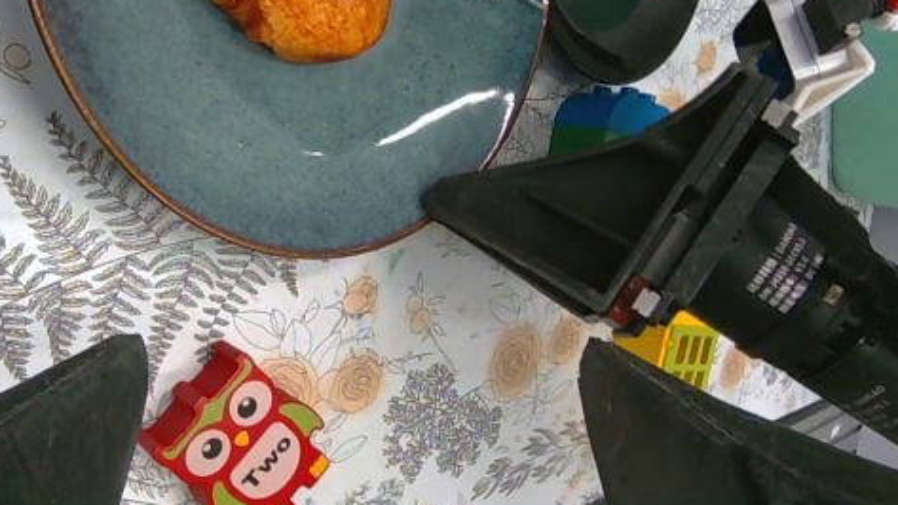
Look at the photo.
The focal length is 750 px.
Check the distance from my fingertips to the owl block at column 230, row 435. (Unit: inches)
About 5.4 inches.

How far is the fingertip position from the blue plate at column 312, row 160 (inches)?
roughly 5.5 inches

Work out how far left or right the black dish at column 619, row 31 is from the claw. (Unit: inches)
About 5.0 inches right, I think.

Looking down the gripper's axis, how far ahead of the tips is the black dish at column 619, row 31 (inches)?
Something like 10.0 inches.

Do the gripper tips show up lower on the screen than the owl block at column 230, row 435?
No.

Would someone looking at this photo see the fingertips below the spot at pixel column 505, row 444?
No.

